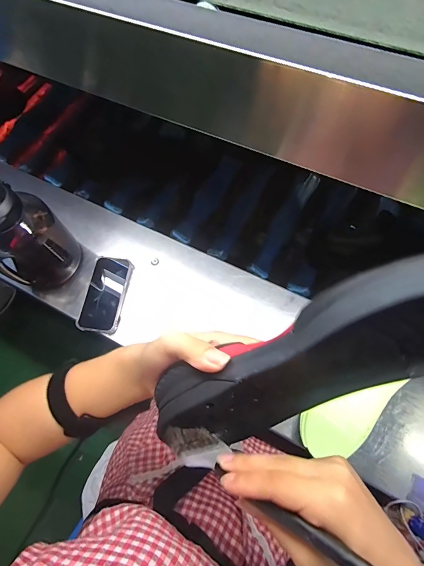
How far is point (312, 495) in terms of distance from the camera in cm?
19.9

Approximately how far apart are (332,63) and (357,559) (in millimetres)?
321

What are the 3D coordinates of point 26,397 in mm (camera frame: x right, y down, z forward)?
(-189, 117, 328)

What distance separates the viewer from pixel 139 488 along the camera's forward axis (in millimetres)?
423

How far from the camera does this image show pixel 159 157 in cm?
77.4

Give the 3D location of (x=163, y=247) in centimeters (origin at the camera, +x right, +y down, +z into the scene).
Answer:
(-10.2, -7.6, 67.8)

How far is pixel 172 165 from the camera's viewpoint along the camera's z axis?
778 millimetres

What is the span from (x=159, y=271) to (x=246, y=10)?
1.489 ft

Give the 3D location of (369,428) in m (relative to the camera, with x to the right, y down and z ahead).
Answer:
(0.243, 0.225, 0.495)

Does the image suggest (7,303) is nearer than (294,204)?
No

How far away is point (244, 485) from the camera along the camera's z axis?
0.718ft

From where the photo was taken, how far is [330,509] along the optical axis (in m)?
0.192

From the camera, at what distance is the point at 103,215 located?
0.719 metres

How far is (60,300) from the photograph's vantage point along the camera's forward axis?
64.2 centimetres

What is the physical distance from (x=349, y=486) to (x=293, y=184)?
0.657 meters

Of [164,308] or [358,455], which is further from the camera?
[164,308]

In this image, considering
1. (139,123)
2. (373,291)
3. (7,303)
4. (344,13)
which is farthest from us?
(7,303)

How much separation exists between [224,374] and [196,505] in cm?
27.4

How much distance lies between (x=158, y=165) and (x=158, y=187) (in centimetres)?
5.1

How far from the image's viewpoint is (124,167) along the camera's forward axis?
2.581ft

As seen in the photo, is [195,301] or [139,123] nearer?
[195,301]

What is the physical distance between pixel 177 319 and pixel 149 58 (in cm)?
45.7

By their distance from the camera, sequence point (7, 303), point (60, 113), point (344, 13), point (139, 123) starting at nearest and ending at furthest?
point (344, 13) < point (139, 123) < point (60, 113) < point (7, 303)
